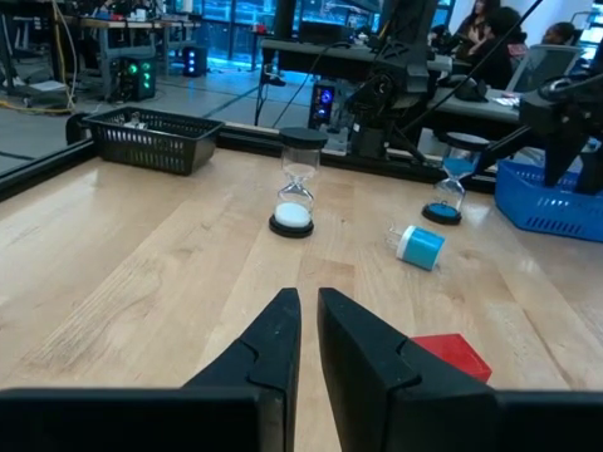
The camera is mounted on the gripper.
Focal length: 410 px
**Question:** Tell me which of the surface at (135, 132) and the surface at (319, 151) sits nearer to the lens. Use a full sentence.
**Answer:** Comparing how far the surface at (135, 132) and the surface at (319, 151) are from the camera, the nearer is the surface at (319, 151).

**Question:** Between the surface at (118, 210) and the surface at (44, 266), which is further from where the shot was taken? Use a full sentence.
**Answer:** Of the two, the surface at (44, 266) and the surface at (118, 210), the farther is the surface at (118, 210).

**Question:** From this vantage point, how far off is the surface at (48, 116)? Use a full sentence.
**Answer:** Looking through the camera, the surface at (48, 116) is about 344.9 centimetres away.

